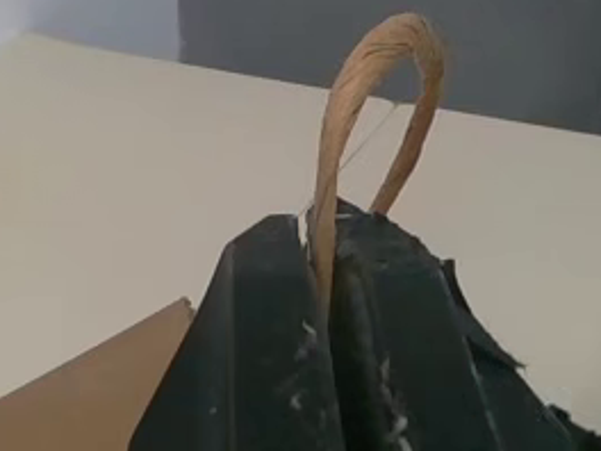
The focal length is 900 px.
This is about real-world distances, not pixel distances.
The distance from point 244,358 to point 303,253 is 15 millimeters.
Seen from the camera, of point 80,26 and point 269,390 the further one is point 80,26.
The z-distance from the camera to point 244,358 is 66 millimeters.
